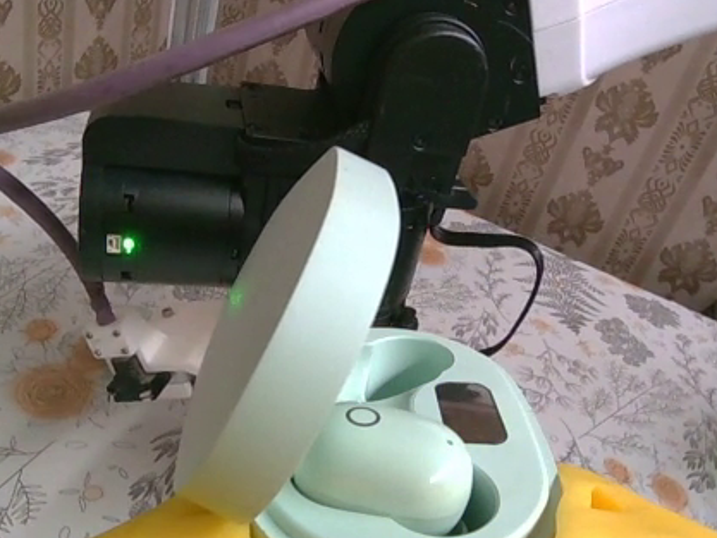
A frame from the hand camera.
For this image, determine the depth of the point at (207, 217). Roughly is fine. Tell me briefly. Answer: Around 22 cm.
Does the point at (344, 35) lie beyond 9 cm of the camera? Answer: Yep
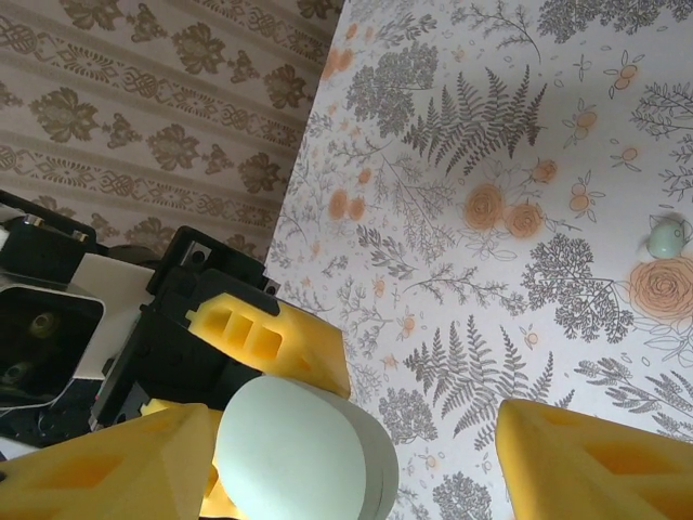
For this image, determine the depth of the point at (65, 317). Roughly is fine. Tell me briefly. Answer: Around 14 cm.
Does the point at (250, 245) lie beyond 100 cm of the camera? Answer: Nope
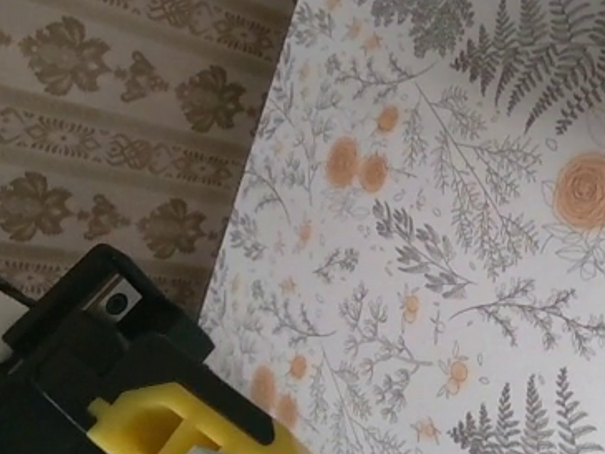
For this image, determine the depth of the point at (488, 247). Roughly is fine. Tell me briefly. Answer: Around 37 cm.
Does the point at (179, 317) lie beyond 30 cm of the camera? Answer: Nope
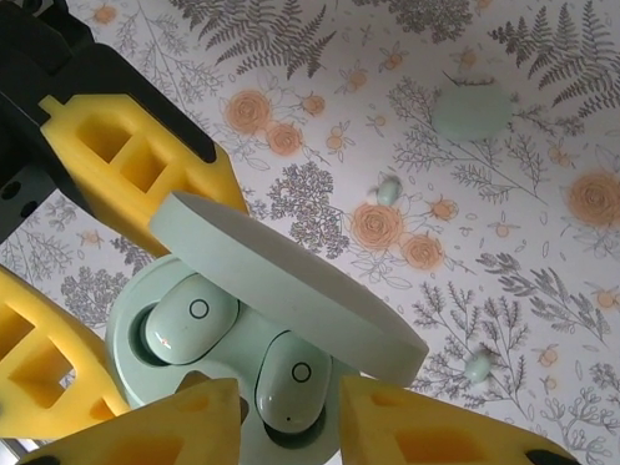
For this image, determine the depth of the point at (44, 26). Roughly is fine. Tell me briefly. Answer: Around 10 cm.
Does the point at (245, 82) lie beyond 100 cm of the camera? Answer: Nope
